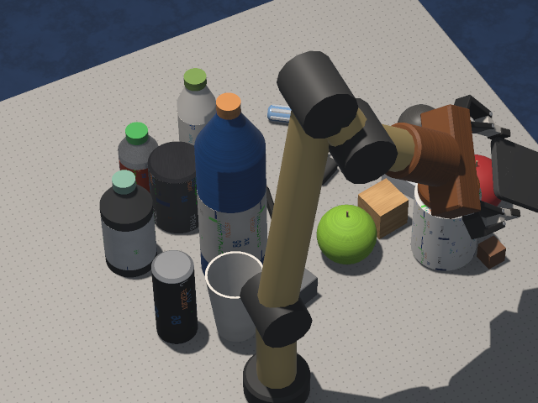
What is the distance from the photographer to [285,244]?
2.25 meters

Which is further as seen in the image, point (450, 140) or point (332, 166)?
point (332, 166)

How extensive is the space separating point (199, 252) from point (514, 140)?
47.6 centimetres

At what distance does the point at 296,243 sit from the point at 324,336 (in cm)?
32.5

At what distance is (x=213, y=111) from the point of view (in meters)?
2.65

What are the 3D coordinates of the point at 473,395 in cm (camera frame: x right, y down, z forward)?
(25.6, 24.3, 248.5)

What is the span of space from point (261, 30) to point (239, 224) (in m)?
0.50

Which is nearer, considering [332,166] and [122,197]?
[122,197]

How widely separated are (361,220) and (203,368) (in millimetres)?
282

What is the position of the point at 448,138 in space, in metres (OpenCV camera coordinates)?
(0.203, -0.071, 2.245)

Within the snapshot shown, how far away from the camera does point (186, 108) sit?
264.1cm

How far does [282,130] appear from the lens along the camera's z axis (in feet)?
9.12

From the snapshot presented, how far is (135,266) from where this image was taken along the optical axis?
2.60m

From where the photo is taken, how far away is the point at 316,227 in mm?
2666

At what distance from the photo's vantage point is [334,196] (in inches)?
106.36

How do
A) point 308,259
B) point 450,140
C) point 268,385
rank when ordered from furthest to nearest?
point 308,259 > point 268,385 > point 450,140

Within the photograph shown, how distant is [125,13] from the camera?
3833 mm

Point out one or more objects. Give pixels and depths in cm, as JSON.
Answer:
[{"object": "block", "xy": [491, 252], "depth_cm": 260.1}]
